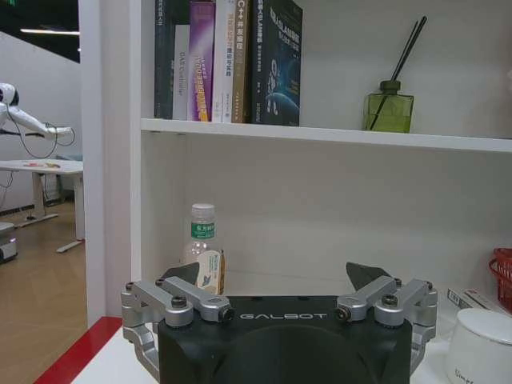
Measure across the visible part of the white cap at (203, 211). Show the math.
Real span ≈ 3.9 cm
Edge pixels: (191, 211), (214, 211)
Span in pixels = 214 - 191 = 23 px
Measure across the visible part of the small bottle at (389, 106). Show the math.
Real span ≈ 8.9 cm
Edge pixels: (366, 105), (412, 107)
Span in pixels = √((412 - 366)² + (107 - 105)²) = 46 px
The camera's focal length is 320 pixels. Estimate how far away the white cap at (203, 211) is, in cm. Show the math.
Distance from the camera = focal length × real span / span in pixels = 320 × 3.9 / 23 = 54.3 cm
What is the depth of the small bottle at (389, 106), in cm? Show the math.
Distance from the camera = focal length × real span / span in pixels = 320 × 8.9 / 46 = 61.9 cm
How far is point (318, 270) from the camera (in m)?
0.73
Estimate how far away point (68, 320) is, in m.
1.77
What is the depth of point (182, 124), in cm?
48.2
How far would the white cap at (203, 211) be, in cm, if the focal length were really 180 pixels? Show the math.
Distance from the camera = focal length × real span / span in pixels = 180 × 3.9 / 23 = 30.5 cm
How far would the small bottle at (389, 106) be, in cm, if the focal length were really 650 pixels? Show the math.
Distance from the camera = focal length × real span / span in pixels = 650 × 8.9 / 46 = 125.8 cm
